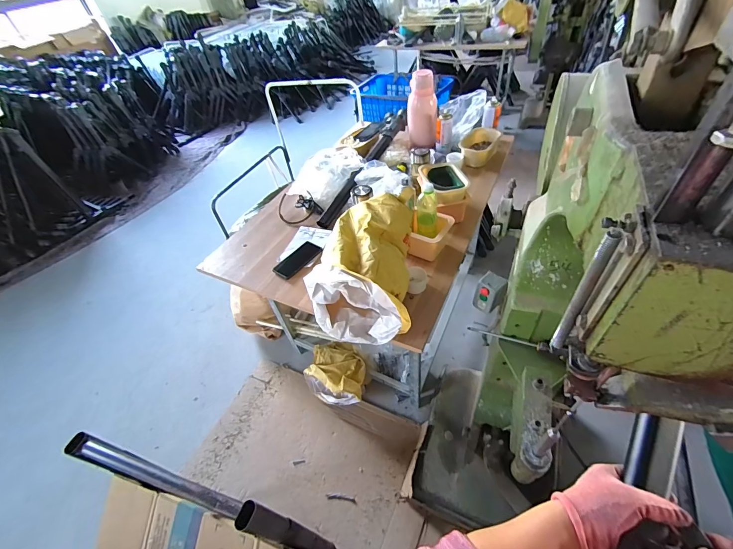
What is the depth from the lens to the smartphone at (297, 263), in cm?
109.8
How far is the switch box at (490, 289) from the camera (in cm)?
78.1
